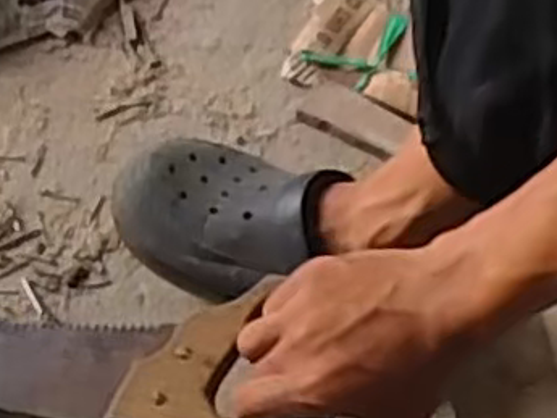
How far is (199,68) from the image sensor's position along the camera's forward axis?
898 millimetres

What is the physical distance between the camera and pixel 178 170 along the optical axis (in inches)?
29.46

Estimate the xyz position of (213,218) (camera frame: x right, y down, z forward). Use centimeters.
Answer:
(-4.7, 0.7, 73.2)

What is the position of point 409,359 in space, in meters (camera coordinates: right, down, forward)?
(0.061, 0.071, 0.481)

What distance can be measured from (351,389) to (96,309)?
0.346m

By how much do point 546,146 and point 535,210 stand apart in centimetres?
11.7

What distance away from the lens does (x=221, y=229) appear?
72.7 centimetres

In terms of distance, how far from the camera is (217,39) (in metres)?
0.917

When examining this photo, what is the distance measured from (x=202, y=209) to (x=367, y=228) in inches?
5.05

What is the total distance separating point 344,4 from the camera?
0.908 metres

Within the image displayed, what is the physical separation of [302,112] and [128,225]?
20.2cm

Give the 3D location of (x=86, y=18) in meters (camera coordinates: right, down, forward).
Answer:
(-0.172, -0.170, 0.903)

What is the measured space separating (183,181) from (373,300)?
11.39 inches

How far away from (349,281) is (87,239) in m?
0.359

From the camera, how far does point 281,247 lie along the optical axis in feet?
2.321

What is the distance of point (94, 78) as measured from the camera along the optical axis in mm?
876

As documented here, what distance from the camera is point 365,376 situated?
1.557 feet

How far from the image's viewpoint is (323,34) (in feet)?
2.919
